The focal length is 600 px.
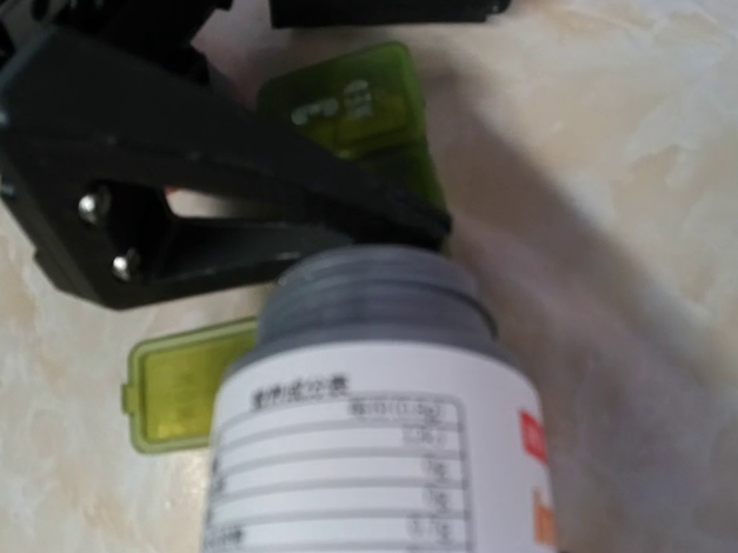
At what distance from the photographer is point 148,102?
3.46 inches

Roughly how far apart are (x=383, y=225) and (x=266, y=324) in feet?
0.09

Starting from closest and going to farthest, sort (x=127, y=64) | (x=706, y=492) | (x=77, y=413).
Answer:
(x=127, y=64), (x=706, y=492), (x=77, y=413)

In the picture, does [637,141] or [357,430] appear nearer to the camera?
[357,430]

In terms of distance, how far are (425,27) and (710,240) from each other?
0.336 feet

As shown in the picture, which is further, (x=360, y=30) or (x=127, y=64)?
(x=360, y=30)

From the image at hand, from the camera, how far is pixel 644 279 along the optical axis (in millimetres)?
130

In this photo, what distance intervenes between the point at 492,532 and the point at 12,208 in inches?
3.78

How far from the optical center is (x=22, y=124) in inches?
3.11

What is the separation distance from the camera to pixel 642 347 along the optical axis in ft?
0.41

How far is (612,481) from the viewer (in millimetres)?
120

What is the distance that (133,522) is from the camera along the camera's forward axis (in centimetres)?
15.6

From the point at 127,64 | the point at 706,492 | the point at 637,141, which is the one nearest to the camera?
the point at 127,64

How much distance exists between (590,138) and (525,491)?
104 mm

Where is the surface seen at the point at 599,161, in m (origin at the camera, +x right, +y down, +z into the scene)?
(0.057, -0.029, 0.143)

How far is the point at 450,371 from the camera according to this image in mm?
71

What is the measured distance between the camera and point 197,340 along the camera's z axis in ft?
0.46

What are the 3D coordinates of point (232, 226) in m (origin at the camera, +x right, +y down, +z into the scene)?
(-0.029, -0.011, 0.126)

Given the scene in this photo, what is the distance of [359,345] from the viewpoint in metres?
0.07

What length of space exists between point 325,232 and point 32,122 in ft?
0.19

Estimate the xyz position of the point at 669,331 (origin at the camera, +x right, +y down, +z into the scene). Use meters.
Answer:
(0.067, 0.012, 0.125)

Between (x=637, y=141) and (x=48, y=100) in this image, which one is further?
(x=637, y=141)

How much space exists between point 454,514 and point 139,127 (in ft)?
0.23
